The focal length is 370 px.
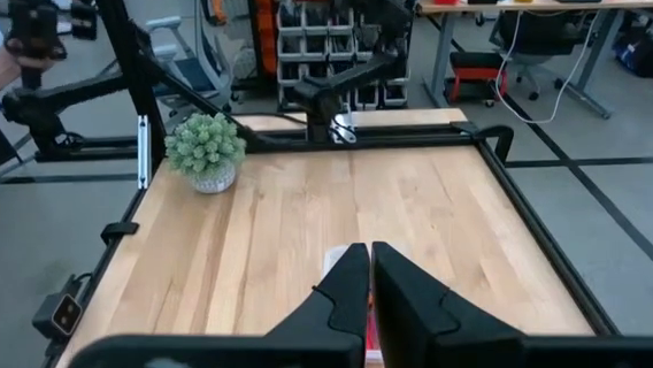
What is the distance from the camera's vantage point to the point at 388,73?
910mm

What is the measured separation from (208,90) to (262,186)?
1.771 meters

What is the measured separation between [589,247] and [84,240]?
7.990 ft

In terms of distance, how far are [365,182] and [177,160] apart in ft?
1.191

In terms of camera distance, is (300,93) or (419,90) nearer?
(300,93)

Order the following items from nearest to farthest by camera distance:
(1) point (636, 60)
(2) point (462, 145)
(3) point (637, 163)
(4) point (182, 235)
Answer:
(4) point (182, 235) → (2) point (462, 145) → (3) point (637, 163) → (1) point (636, 60)

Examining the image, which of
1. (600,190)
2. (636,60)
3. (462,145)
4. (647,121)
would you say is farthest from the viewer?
(636,60)

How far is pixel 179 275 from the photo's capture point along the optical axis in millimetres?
589

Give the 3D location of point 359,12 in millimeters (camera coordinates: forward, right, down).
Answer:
(695, 61, -317)

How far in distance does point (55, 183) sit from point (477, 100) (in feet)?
9.602

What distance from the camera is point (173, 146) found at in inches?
26.93

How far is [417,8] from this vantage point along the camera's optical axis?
7.487ft

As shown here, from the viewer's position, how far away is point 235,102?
2774mm

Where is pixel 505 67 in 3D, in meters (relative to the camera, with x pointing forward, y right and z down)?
(2.758, 1.325, -0.864)

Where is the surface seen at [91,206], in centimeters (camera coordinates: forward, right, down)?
(204.9, -129.2, 12.4)

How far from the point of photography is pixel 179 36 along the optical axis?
230.7cm

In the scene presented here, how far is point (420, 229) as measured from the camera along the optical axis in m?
0.660

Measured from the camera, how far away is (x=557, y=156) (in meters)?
2.309

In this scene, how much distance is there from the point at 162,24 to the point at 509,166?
7.598 ft

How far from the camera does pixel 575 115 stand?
2.729 meters

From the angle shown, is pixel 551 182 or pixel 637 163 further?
pixel 637 163

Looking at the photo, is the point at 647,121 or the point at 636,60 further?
the point at 636,60

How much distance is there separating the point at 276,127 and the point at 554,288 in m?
0.686
